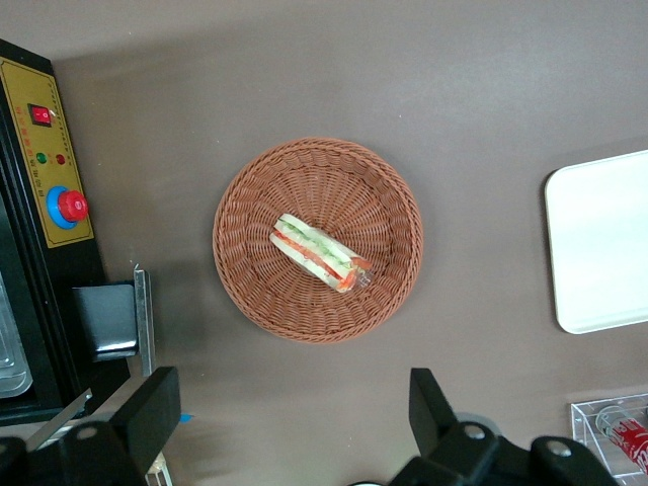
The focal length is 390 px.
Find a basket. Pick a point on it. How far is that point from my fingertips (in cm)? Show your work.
Where the fingertips would meet: at (297, 374), depth: about 16.3 cm
Basket: at (244, 274), depth: about 58.4 cm
Ahead = object depth - fingertip depth = 58.4 - 16.3 = 42.1 cm
Right of the fingertips: about -11.0 cm
Down from the fingertips: about -1.3 cm
Total distance = sqrt(ahead^2 + right^2 + down^2) = sqrt(42.1^2 + (-11.0)^2 + (-1.3)^2) = 43.5 cm
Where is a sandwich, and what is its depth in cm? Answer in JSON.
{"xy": [319, 254], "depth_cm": 50.8}
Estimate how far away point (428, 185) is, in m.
0.583
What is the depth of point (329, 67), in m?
0.551
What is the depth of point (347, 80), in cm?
55.4
